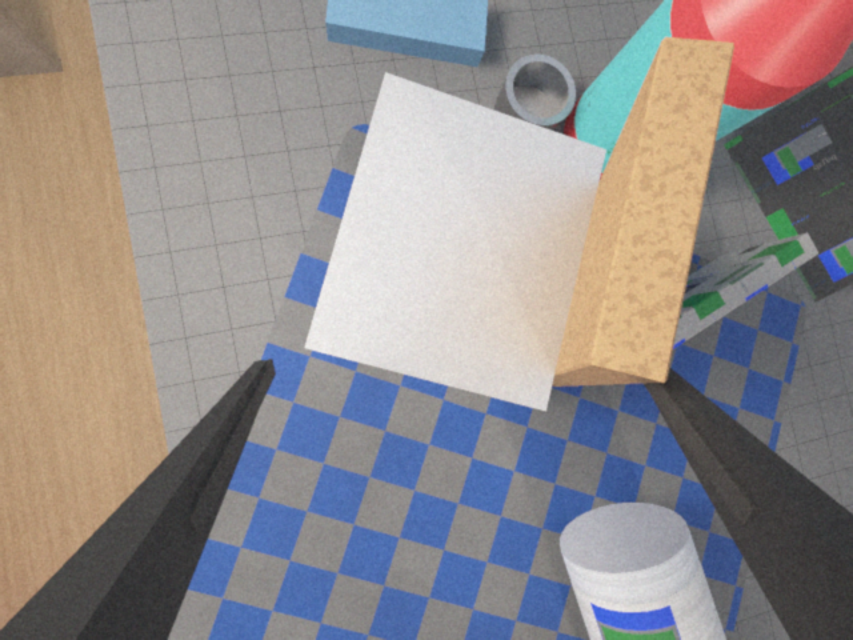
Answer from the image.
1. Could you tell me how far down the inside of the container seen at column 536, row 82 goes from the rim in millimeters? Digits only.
21
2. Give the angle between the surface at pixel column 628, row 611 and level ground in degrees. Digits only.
38
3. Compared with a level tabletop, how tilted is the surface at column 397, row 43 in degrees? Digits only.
89
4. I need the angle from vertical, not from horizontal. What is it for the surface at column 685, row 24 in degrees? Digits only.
0
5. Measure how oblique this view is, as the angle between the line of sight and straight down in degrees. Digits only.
9
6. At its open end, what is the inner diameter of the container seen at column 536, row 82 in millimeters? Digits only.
33
